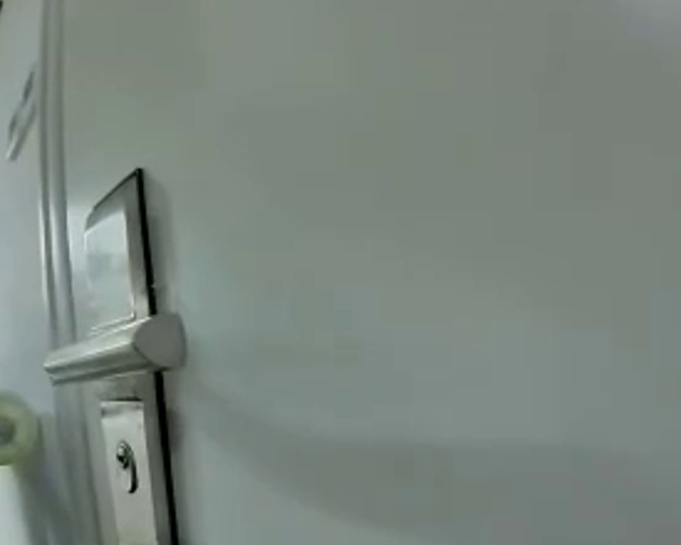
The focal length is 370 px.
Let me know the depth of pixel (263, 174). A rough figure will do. 18 centimeters.
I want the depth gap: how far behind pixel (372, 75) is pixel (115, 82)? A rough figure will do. 11 centimeters.
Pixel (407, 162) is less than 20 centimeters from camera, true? Yes.
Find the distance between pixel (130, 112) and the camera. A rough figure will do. 24 centimeters.
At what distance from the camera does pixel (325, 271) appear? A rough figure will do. 16 centimeters.
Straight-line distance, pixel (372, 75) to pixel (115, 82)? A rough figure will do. 22 centimeters.
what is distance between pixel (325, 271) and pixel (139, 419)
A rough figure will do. 15 centimeters.
